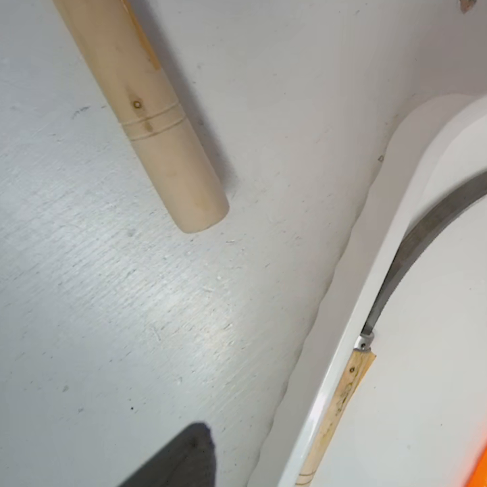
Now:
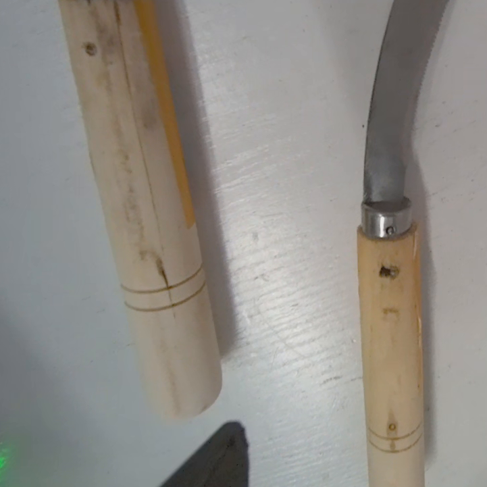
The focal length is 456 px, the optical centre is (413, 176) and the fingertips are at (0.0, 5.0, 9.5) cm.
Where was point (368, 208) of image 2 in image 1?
out of view
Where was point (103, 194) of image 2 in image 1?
out of view
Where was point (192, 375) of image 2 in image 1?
out of view
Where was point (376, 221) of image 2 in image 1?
out of view
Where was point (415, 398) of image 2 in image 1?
[152, 72]
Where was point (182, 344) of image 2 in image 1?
out of view
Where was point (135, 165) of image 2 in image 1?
out of view
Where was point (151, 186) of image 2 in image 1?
out of view
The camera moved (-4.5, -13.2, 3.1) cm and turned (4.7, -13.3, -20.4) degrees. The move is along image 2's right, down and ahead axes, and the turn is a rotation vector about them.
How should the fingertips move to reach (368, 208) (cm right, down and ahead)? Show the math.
Match in image 1: out of view, so can't triangulate
Estimated depth ≈ 15.1 cm
Right of the camera = (x − centre x) × depth / focal length = (368 − 413) × 15.1 / 456 = -1.5 cm
Down from the camera = (y − centre y) × depth / focal length = (208 − 176) × 15.1 / 456 = 1.1 cm
Offset = (right, down, depth) − fingertips = (-1.5, 1.1, 15.1) − (0.0, 5.0, 9.5) = (-1.5, -3.9, 5.6) cm
Would closing now pinch that exact spot? no
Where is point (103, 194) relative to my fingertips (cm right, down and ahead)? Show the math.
Match in image 1: out of view, so can't triangulate
Estimated depth ≈ 13.3 cm
Right of the camera = (x − centre x) × depth / focal length = (103 − 413) × 13.3 / 456 = -9.0 cm
Down from the camera = (y − centre y) × depth / focal length = (194 − 176) × 13.3 / 456 = 0.5 cm
Offset = (right, down, depth) − fingertips = (-9.0, 0.5, 13.3) − (0.0, 5.0, 9.5) = (-9.0, -4.5, 3.8) cm
Would closing now pinch that exact spot? no
